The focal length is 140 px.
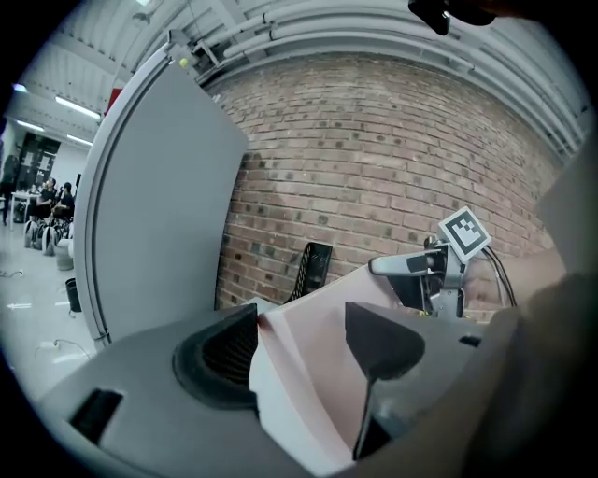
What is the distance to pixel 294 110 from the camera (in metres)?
0.620

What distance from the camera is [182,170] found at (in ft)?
1.172

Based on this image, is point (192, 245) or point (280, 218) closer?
point (192, 245)

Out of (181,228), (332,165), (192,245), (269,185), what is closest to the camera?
(181,228)

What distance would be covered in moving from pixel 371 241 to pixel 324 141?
487mm

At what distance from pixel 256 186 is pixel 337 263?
0.518 m

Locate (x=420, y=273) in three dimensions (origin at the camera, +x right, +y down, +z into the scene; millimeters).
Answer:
(159, 48, 152)

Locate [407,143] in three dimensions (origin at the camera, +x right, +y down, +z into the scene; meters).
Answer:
(0.476, -0.417, 0.468)

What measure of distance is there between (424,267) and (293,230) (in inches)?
19.09

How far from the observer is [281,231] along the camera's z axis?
1.982 ft

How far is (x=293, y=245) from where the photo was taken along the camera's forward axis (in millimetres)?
586

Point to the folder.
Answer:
[307, 373]

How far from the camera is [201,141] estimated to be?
1.261 ft

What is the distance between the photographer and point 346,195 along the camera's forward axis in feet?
1.765

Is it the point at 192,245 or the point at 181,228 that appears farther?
the point at 192,245

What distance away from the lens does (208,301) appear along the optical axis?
0.571 metres

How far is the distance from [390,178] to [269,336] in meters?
0.637

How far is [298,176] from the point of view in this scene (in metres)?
0.595
